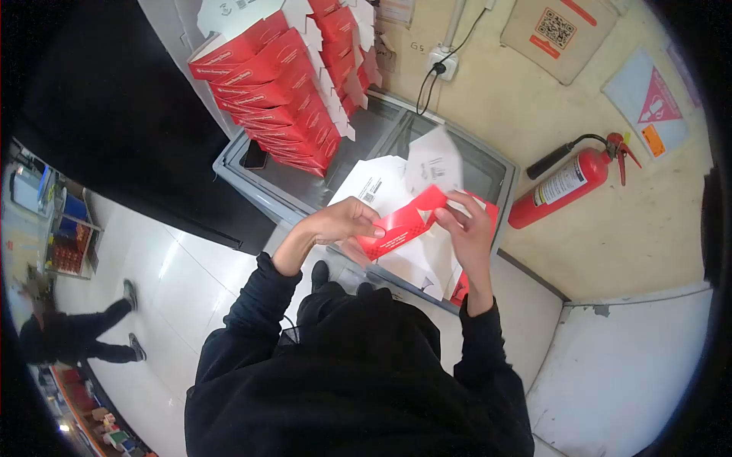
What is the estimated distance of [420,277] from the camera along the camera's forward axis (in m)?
0.526

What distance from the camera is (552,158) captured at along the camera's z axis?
52.9 cm

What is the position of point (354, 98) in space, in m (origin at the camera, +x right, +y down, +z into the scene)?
(-0.020, -0.374, 0.617)

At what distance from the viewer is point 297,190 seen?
1.335 m

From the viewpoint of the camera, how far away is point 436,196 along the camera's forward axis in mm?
337

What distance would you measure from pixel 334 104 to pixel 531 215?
2.576 feet

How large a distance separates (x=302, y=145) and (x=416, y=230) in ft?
1.090

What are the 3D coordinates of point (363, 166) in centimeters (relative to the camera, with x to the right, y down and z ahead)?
(0.6, -15.9, 60.3)

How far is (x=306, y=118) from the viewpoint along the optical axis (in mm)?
472

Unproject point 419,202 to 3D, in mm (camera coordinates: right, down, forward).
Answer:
(87, -36, 344)

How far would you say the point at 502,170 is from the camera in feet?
2.272

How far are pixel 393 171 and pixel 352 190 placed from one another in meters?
0.119

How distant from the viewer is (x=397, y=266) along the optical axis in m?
0.542

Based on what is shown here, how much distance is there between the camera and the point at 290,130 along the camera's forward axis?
46.5 centimetres

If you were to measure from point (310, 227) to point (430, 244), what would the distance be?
0.324m

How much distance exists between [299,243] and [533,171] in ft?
2.463

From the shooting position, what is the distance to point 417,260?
54.1 cm

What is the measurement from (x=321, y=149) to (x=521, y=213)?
0.763 m
